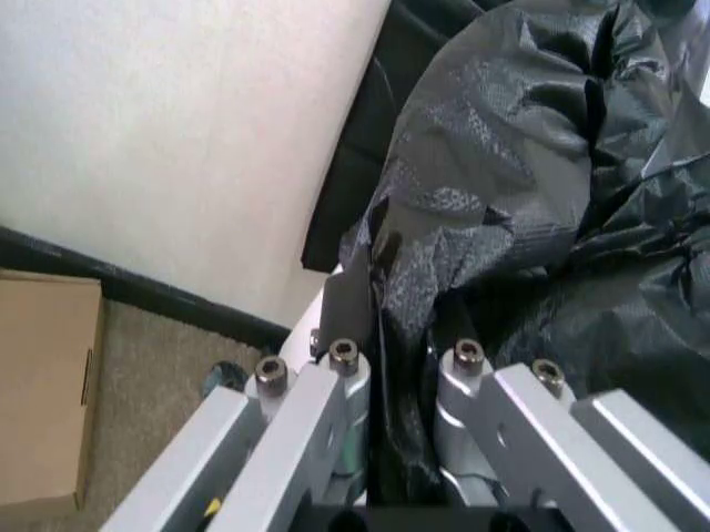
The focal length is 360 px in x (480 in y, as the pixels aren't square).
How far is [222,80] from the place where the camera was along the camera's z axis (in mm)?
318

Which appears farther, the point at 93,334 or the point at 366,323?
the point at 93,334

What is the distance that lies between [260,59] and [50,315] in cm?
33.0

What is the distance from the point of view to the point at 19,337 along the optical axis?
38.0 cm

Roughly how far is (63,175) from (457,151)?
0.43m

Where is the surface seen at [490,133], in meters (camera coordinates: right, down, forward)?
(0.045, -0.033, 0.116)

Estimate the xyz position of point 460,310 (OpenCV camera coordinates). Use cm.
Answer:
(3.1, 0.9, 10.3)

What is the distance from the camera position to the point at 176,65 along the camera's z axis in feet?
1.02

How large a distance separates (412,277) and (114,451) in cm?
46.5

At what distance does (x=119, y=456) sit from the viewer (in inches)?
16.59

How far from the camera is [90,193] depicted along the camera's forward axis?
390 mm

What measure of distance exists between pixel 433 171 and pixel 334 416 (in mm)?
67

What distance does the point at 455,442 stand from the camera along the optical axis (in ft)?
0.29

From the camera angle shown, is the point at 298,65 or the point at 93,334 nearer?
the point at 298,65

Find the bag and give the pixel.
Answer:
(521, 222)

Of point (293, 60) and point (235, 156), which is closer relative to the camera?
point (293, 60)

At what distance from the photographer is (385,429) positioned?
97mm

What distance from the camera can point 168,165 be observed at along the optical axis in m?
0.37
